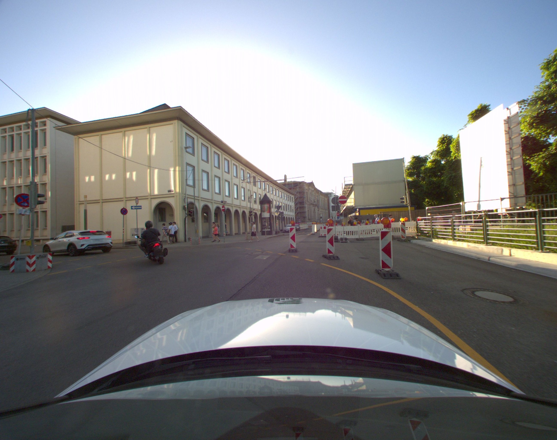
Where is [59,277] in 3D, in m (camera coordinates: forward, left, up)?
(6.46, 6.92, -1.81)

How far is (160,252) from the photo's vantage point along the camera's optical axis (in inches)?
301

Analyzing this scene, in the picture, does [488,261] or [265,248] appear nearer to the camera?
[488,261]

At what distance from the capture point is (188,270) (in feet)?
22.5

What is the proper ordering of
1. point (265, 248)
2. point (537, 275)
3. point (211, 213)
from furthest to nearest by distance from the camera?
1. point (211, 213)
2. point (265, 248)
3. point (537, 275)

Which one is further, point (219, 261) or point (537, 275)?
point (219, 261)

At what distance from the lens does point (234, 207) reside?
29.7 metres

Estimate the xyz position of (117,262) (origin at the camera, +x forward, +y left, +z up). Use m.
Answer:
(8.82, 6.96, -1.83)

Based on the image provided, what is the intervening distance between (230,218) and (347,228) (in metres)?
18.0

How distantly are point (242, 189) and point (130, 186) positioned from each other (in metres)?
16.3

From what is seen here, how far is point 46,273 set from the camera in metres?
7.33

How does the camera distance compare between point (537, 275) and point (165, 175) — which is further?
point (165, 175)

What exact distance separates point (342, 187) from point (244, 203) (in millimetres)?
16175

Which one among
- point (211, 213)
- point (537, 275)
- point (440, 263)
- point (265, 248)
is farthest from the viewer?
point (211, 213)

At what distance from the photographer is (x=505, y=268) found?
5800 mm

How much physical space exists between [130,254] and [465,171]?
1989cm

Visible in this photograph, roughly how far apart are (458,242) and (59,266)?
669 inches

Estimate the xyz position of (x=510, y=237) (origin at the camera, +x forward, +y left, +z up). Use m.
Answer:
(7.72, -8.45, -0.69)

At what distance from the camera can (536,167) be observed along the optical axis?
1071 centimetres

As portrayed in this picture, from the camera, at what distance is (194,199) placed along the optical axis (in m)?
20.9

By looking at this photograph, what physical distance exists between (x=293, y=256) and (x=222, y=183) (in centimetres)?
2064

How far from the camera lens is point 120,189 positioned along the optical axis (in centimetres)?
2000

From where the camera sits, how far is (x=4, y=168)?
86.2ft
